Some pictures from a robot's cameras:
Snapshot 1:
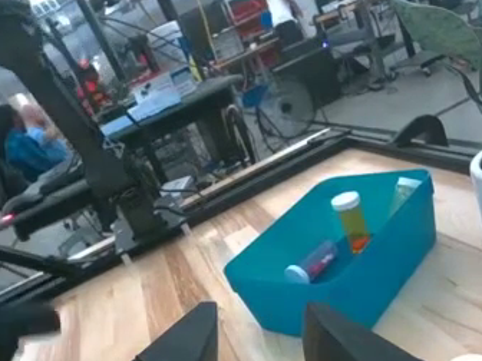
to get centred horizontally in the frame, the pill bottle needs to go left.
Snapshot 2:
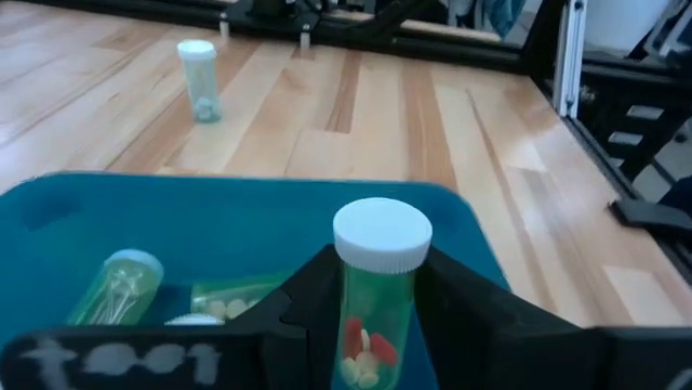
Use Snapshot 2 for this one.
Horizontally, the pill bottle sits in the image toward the left.
